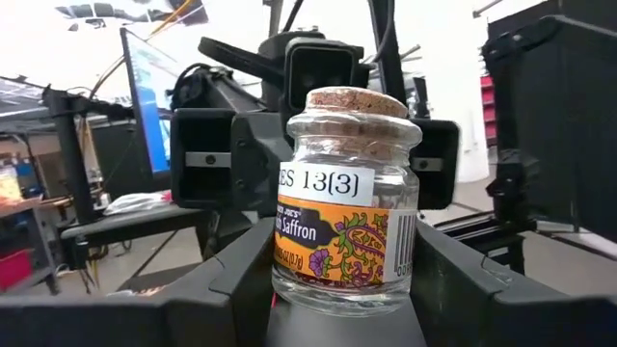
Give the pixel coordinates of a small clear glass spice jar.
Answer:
(344, 208)

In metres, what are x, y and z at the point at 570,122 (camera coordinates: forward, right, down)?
(2.018, 1.693, -0.350)

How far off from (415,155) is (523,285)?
0.163m

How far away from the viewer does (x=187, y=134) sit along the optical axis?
0.621ft

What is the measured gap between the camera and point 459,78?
12.405ft

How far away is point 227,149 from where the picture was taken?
19.8 centimetres

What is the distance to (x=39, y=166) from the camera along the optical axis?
4.025 m

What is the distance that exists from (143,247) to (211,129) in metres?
4.226

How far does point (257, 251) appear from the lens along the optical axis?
8.2 centimetres

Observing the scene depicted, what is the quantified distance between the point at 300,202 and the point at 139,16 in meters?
4.024

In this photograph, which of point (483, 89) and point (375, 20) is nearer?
point (375, 20)

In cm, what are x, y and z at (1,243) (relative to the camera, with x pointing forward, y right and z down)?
(247.3, -247.5, 53.6)

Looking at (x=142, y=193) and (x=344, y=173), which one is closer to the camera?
(x=344, y=173)

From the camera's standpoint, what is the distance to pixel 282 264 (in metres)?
0.084

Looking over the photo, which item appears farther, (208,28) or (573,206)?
(208,28)

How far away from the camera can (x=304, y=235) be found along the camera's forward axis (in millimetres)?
79

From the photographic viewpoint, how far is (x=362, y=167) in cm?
7.7

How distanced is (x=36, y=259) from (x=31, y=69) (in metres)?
2.121
